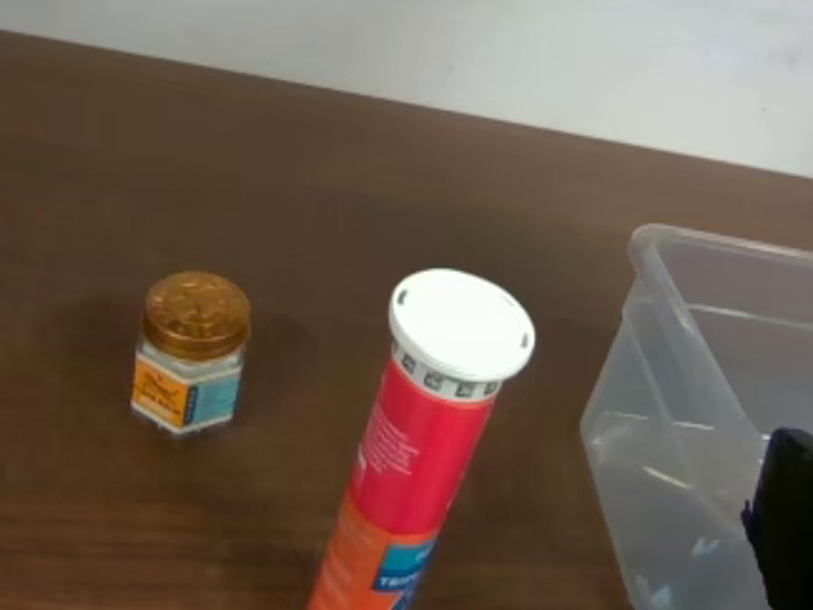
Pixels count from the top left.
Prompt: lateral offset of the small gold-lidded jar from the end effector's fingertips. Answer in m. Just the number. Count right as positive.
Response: -0.063

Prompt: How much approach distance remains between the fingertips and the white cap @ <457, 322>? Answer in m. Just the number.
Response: 0.080

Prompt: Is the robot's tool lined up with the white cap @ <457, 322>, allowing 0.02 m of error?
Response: No

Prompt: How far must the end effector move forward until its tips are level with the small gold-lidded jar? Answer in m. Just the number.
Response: 0.180

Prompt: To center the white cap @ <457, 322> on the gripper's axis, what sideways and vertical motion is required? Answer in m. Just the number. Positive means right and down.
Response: (0.021, 0.034)

